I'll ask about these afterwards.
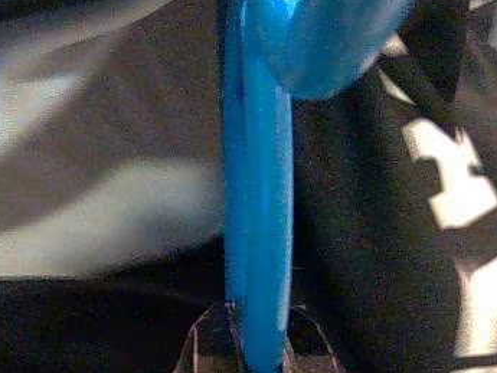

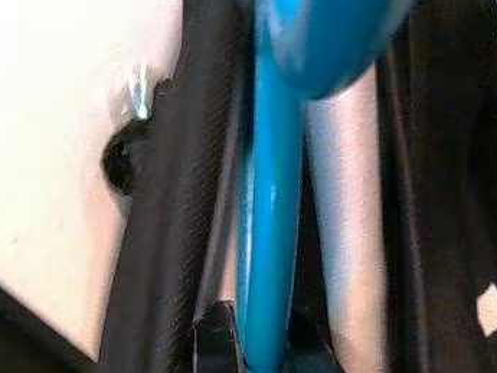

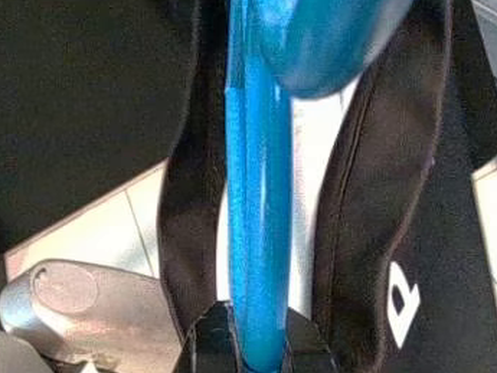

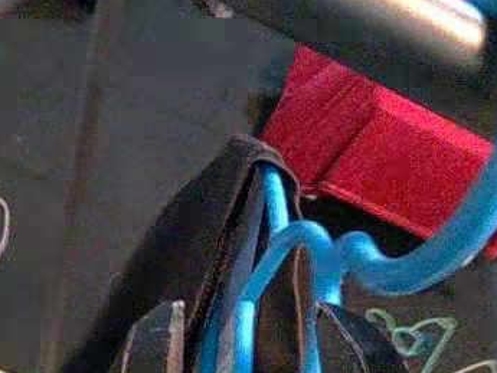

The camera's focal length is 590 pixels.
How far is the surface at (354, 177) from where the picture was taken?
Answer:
Around 1238 millimeters
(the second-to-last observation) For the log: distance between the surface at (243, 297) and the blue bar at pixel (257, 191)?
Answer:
Around 15 millimeters
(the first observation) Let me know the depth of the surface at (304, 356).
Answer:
Around 81 millimeters
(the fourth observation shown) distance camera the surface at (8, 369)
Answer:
Around 918 millimeters
